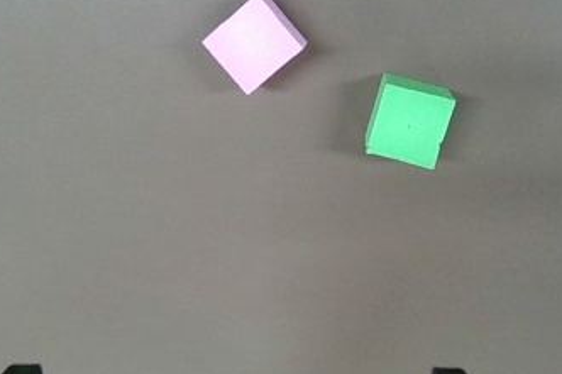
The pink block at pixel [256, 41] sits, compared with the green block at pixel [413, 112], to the left in the photo.
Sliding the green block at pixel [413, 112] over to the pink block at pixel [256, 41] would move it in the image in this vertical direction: up.
